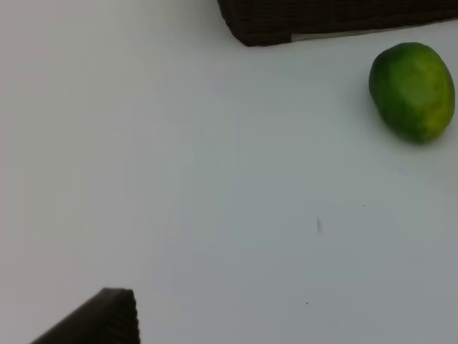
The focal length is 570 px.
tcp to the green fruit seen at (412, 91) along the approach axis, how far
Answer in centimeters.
32.2 centimeters or so.

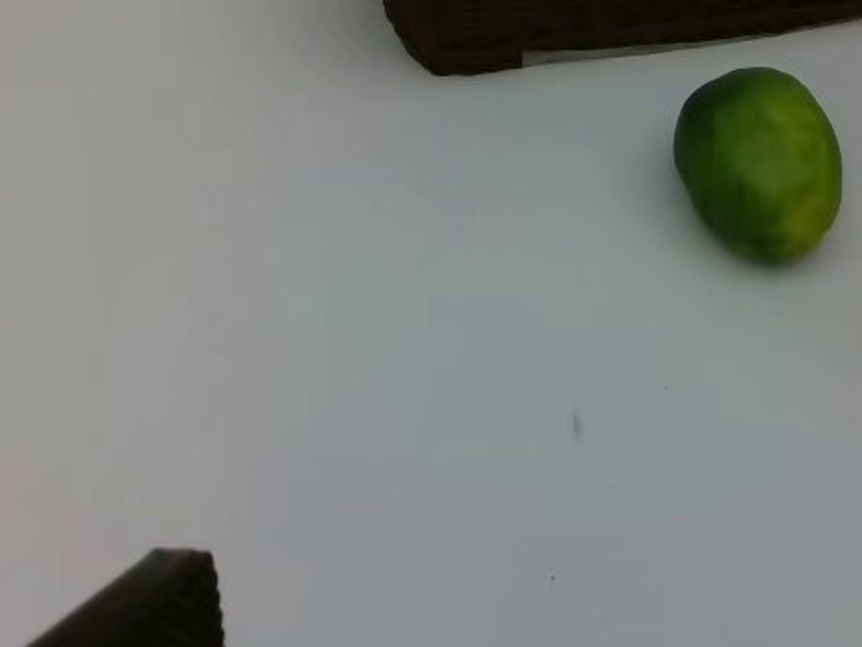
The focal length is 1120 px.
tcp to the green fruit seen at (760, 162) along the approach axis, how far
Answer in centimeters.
32.3 centimeters or so.

